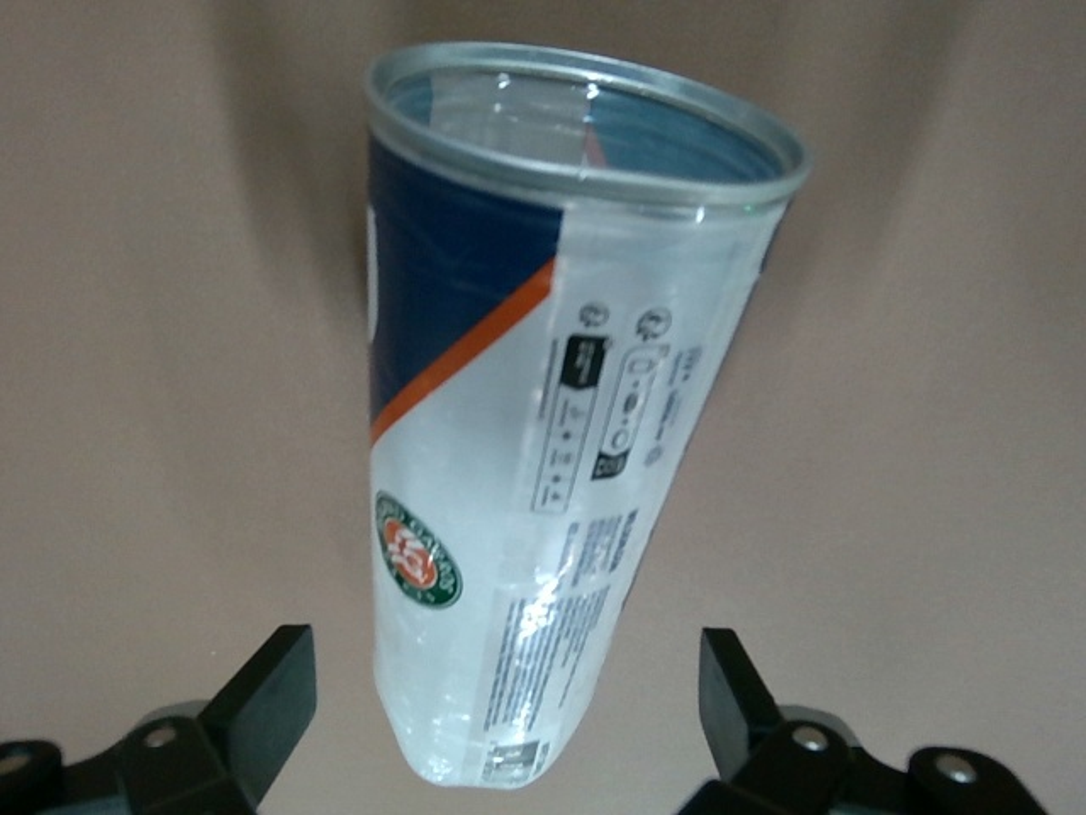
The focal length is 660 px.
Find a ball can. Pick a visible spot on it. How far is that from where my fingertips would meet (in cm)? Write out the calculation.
Where the fingertips would meet: at (507, 663), depth ≈ 16.4 cm
Ball can: at (543, 425), depth ≈ 10.8 cm
Ahead = object depth − fingertip depth = 10.8 − 16.4 = -5.6 cm
Right of the fingertips ≈ 1.0 cm
Down from the fingertips ≈ -6.1 cm
Total distance = √(ahead² + right² + down²) = √((-5.6)² + 1.0² + (-6.1)²) = 8.3 cm
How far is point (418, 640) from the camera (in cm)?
16.1
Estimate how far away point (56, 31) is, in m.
0.139
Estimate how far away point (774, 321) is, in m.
0.179
